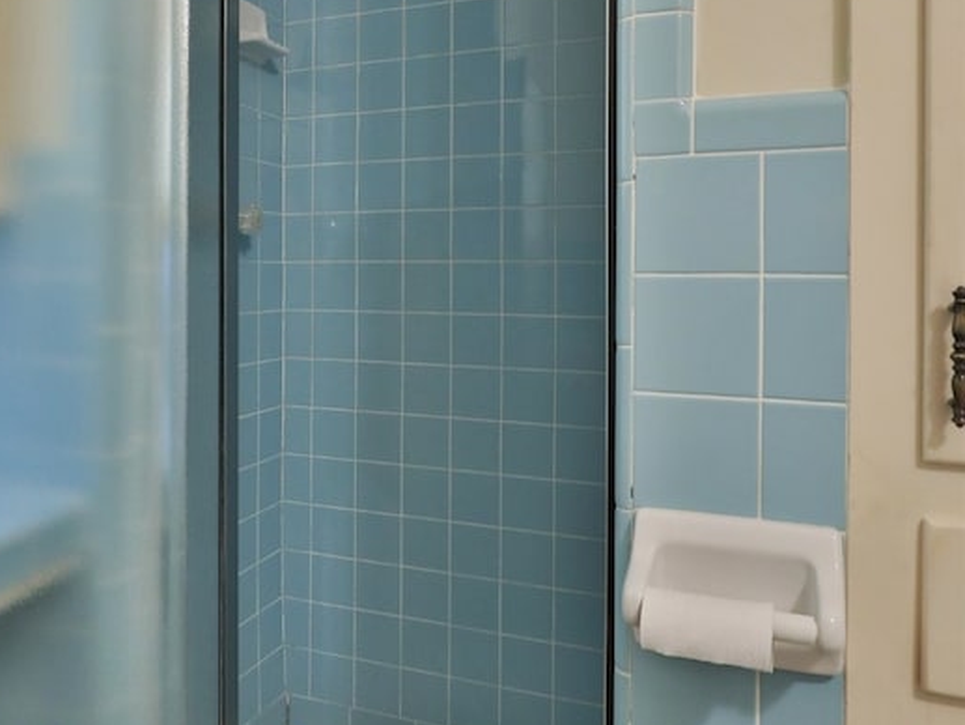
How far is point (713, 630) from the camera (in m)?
0.87
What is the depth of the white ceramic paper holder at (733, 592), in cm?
92.4
